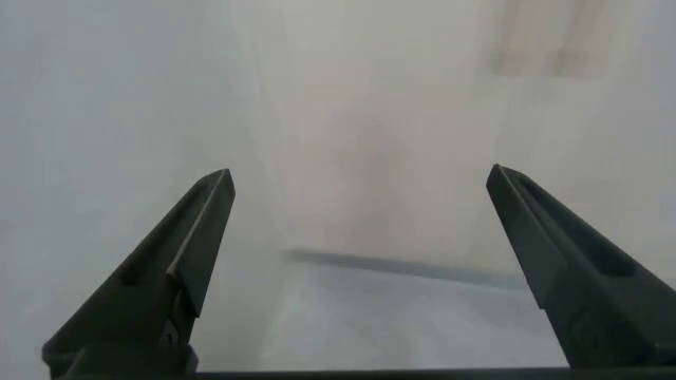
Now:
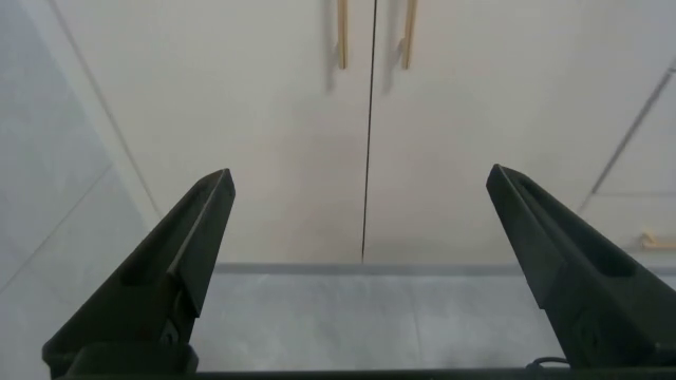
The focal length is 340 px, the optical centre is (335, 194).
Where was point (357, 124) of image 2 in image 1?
[496, 128]
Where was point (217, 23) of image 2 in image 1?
[387, 34]
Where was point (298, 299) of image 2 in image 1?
[399, 297]
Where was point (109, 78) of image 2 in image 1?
[280, 80]
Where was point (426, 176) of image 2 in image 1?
[553, 182]
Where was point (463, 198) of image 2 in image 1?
[587, 207]
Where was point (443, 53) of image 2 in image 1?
[595, 62]
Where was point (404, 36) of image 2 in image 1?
[559, 46]
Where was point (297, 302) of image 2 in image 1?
[398, 300]
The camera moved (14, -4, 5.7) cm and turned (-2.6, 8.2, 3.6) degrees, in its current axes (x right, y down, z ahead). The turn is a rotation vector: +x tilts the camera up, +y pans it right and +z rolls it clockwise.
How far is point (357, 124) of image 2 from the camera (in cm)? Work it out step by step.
In image 1: (496, 128)
Lens distortion: small
With the camera's turn undone = (496, 128) rotated by (2.6, -8.2, -3.6) degrees = (437, 108)
Parallax in x = 437 − 357 = 80 px
Pixels from centre = 437 − 335 = 102 px
Depth = (focal length × move right − pixels from centre × move ahead) / parallax = (340 × 14 − 102 × 5.7) / 80 = (4760 − 581.4) / 80 = 4178.6 / 80 = 52.2 cm
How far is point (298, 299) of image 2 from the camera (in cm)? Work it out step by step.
In image 1: (399, 297)
Lens distortion: small
With the camera's turn undone = (399, 297) rotated by (2.6, -8.2, -3.6) degrees = (355, 276)
Parallax in x = 355 − 298 = 57 px
Pixels from centre = 355 − 335 = 20 px
Depth = (focal length × move right − pixels from centre × move ahead) / parallax = (340 × 14 − 20 × 5.7) / 57 = (4760 − 114) / 57 = 4646 / 57 = 81.5 cm
